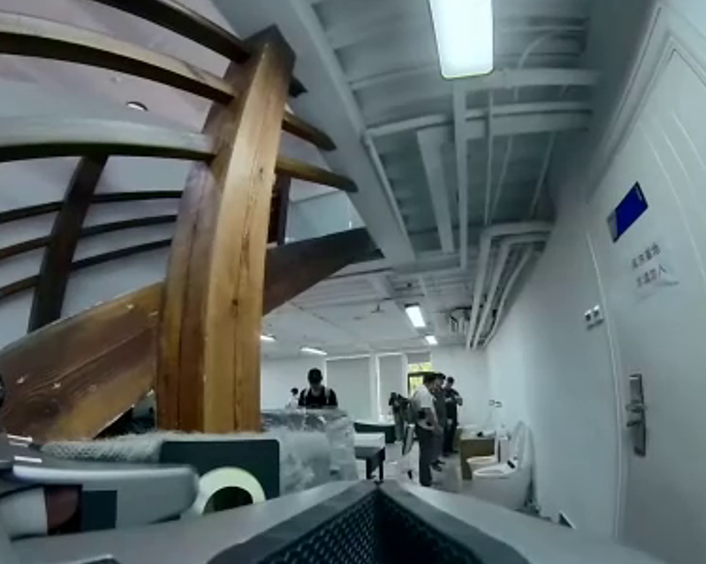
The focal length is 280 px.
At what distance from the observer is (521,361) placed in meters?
2.88

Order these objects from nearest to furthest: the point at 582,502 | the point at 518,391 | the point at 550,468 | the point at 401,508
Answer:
the point at 401,508
the point at 582,502
the point at 550,468
the point at 518,391

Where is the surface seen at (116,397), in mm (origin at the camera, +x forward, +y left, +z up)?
(393, 416, -178)

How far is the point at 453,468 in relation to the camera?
12.198 feet

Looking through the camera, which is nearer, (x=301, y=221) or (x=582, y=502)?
(x=582, y=502)

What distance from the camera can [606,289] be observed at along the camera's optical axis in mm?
1057

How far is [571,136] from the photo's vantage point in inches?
50.13

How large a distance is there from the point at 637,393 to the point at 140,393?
158.5cm

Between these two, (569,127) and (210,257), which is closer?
(210,257)

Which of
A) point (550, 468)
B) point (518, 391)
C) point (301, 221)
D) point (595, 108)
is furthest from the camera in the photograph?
point (301, 221)

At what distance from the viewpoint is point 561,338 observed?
168.2 centimetres

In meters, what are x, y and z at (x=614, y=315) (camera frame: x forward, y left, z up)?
(0.989, -1.175, -0.103)

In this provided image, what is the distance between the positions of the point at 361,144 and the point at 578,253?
1.33 meters

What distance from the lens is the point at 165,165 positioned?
6.420 feet

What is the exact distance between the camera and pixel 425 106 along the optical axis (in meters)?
1.41

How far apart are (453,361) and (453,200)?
11.664 ft

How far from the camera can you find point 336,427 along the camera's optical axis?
1.07 metres

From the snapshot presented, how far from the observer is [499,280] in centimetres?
274.4

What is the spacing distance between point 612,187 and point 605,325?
0.65 metres

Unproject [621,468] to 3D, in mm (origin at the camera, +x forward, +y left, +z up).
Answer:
(772, -1206, -781)

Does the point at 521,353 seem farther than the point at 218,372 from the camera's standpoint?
Yes

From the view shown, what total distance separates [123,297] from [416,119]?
1306 mm

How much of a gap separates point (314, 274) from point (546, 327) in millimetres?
1973
